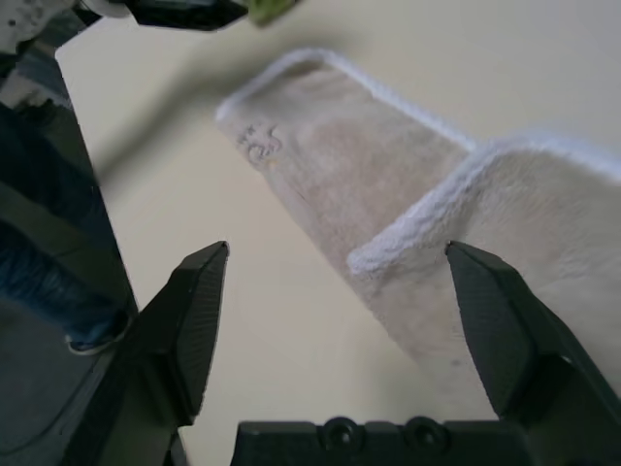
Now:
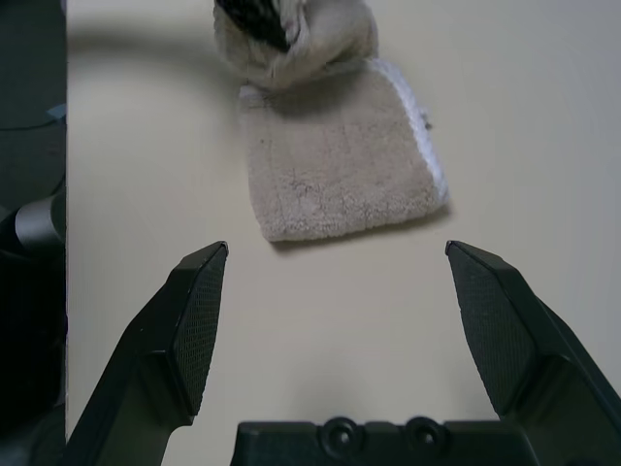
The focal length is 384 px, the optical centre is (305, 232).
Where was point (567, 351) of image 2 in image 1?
on the gripper
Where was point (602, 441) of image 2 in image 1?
on the gripper
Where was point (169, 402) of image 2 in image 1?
on the gripper
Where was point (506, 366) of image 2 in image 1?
on the gripper
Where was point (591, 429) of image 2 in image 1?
on the gripper
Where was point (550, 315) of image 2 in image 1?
on the gripper
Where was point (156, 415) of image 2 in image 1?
on the gripper
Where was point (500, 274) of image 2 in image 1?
on the gripper
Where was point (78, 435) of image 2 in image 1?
on the gripper
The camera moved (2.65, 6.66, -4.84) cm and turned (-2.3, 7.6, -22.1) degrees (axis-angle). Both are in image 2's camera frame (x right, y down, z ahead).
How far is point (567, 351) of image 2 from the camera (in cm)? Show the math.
Match in image 1: it moves with the camera, so can't triangulate
Depth ≈ 7.4 cm
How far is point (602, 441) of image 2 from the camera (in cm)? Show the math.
Match in image 1: it moves with the camera, so can't triangulate
Depth ≈ 6.5 cm
